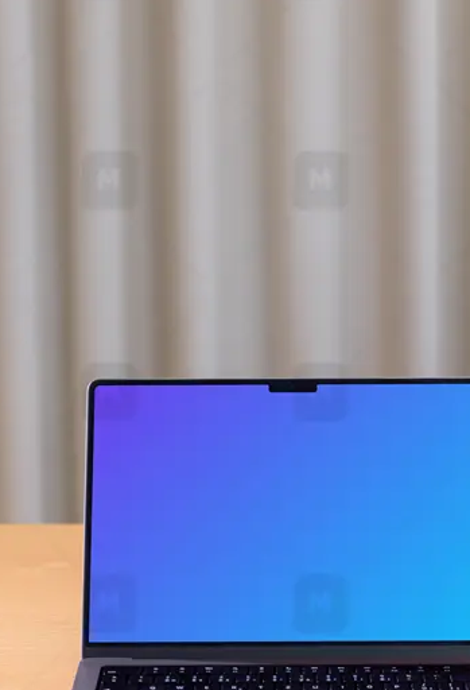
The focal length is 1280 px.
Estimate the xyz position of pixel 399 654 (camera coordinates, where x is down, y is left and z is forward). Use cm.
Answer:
(24, -13, 98)

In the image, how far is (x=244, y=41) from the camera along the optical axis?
2.38 meters

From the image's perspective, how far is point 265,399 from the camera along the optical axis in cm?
105

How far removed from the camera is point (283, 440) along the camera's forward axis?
41.0 inches

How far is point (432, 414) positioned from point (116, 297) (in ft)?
4.80

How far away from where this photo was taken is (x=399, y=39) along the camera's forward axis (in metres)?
2.35

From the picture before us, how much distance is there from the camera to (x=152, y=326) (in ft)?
8.15

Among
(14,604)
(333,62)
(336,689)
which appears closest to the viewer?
(336,689)

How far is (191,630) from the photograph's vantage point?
3.27ft

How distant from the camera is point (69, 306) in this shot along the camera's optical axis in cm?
250

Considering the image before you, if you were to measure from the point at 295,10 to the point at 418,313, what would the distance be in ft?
1.96

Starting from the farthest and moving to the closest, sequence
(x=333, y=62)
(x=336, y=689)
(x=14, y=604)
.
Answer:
1. (x=333, y=62)
2. (x=14, y=604)
3. (x=336, y=689)

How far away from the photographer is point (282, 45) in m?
2.39

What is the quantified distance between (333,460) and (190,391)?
5.1 inches

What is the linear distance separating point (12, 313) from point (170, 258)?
0.32 metres

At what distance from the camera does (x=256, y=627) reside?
997mm

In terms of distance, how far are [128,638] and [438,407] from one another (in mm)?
309

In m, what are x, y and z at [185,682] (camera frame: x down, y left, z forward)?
(0.25, 0.04, 0.94)

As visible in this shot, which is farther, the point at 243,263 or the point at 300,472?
the point at 243,263

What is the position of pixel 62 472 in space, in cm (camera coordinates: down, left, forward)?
(25, 34, 252)

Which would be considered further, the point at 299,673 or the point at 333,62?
the point at 333,62

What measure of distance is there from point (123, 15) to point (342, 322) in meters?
0.70
